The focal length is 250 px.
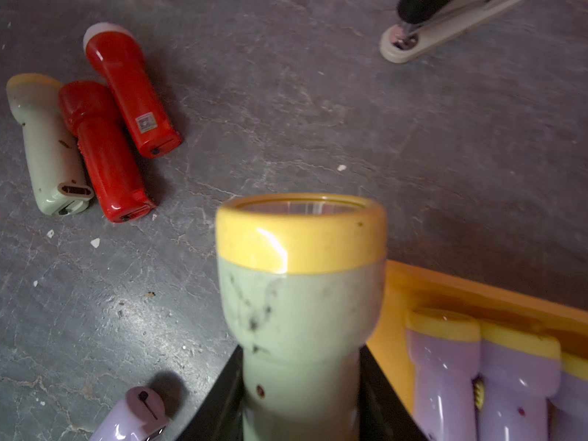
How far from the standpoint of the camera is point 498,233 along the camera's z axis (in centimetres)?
20.9

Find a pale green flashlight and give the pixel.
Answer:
[299,298]

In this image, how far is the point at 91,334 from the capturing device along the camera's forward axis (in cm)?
22.1

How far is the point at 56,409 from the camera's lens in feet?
0.693

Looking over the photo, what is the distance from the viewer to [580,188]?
0.210 meters

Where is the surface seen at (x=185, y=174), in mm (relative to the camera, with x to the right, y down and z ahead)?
(-106, -42, 242)

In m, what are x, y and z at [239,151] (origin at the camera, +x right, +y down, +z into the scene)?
(-0.054, -0.064, 0.242)

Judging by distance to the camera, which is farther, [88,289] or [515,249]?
[88,289]

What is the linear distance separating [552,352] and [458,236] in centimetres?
8.9

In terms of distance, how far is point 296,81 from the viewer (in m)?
0.252

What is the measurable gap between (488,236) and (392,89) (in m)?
0.153

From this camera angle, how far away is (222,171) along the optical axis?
240mm

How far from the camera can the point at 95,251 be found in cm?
23.5

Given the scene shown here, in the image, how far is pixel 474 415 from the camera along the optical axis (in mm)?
154

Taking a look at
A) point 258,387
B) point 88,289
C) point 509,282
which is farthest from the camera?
point 88,289

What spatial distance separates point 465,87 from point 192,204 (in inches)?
11.14

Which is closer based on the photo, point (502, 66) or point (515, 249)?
point (515, 249)

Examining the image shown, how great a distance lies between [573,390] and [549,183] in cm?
15.1
